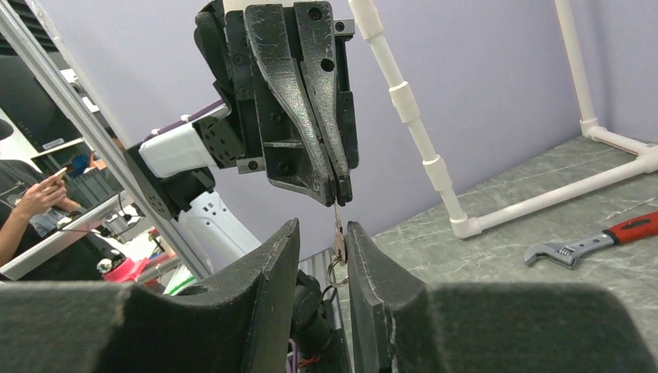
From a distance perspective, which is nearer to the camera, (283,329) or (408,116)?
(283,329)

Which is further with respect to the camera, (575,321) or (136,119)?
(136,119)

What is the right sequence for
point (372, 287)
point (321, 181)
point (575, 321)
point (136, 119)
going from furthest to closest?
point (136, 119), point (321, 181), point (372, 287), point (575, 321)

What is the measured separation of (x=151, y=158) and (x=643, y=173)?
81.8cm

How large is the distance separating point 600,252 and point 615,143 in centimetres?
31.8

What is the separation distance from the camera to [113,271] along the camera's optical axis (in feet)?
4.250

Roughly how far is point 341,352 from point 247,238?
0.244 m

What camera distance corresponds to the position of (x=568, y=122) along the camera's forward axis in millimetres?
810

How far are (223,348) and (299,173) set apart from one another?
0.478 feet

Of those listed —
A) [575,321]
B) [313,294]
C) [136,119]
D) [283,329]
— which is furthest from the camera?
[136,119]

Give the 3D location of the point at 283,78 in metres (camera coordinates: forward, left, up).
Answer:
(0.175, 0.027, 0.055)

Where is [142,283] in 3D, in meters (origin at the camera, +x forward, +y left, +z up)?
(1.285, 0.741, -0.377)

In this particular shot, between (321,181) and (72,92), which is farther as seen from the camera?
(72,92)

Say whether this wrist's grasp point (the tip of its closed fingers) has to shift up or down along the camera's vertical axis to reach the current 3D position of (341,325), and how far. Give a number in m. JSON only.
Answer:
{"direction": "down", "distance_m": 0.241}

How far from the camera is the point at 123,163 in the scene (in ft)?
2.353

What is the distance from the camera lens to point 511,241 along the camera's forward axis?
60.6cm

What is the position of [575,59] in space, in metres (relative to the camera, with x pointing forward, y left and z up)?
(0.697, -0.503, 0.262)

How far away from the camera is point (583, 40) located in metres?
0.713

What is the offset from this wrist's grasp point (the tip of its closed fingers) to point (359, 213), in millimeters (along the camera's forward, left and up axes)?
(696, -67, -52)

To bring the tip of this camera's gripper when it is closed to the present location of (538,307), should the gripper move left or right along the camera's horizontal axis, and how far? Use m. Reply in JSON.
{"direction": "right", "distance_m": 0.025}

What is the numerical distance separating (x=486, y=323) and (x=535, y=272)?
0.593 meters

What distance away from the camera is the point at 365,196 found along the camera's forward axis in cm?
83.1

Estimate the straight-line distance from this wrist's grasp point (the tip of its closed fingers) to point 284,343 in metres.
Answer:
0.054

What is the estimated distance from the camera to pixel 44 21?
69.1 centimetres

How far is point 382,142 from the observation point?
0.789 metres

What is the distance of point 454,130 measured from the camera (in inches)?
31.29

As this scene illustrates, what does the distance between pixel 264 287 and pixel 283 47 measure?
0.473ft
